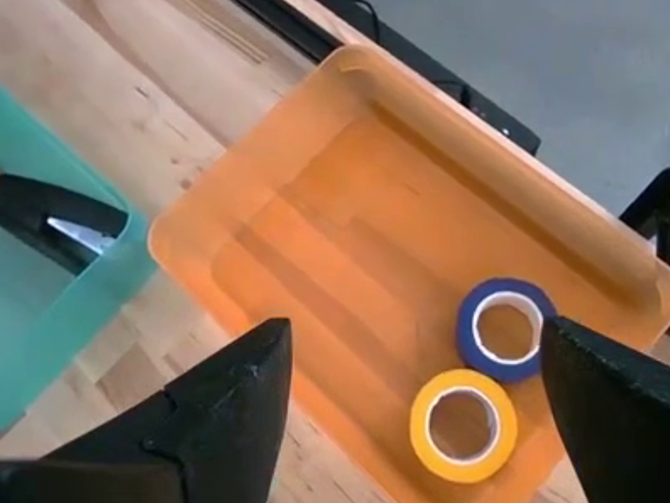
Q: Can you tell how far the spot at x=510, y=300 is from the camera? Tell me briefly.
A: Seen from the camera, the spot at x=510, y=300 lies at a depth of 13.2 in.
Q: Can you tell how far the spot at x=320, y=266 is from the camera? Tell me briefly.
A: Seen from the camera, the spot at x=320, y=266 lies at a depth of 14.9 in.
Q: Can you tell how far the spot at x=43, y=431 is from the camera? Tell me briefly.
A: Seen from the camera, the spot at x=43, y=431 lies at a depth of 14.8 in.
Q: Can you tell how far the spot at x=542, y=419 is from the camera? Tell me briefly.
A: Seen from the camera, the spot at x=542, y=419 lies at a depth of 12.8 in.
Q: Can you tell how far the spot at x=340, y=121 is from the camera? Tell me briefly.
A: Seen from the camera, the spot at x=340, y=121 lies at a depth of 15.6 in.
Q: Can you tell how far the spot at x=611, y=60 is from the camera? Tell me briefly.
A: Seen from the camera, the spot at x=611, y=60 lies at a depth of 52.9 in.
